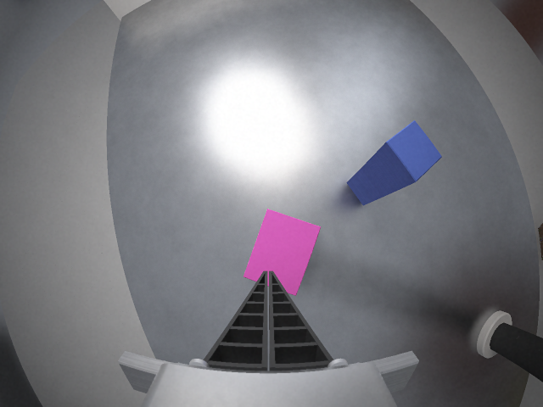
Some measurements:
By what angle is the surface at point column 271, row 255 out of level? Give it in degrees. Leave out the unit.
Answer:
0
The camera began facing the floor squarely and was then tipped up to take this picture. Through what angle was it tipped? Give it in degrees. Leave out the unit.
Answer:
10
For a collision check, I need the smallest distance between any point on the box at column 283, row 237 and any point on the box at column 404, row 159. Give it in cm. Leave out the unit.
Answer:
6
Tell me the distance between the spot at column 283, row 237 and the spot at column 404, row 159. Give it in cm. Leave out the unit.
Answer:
16
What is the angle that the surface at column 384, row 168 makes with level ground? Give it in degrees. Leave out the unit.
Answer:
90
